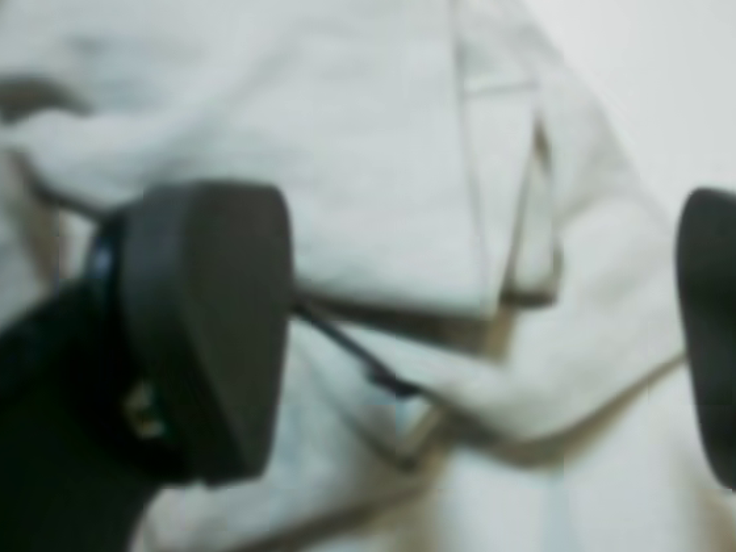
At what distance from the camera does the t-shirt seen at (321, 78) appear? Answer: About 189 millimeters
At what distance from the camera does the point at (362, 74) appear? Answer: About 188 millimeters
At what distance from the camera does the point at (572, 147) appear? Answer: About 193 millimeters
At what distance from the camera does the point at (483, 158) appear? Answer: About 184 millimeters
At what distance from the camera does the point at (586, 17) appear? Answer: About 199 millimeters
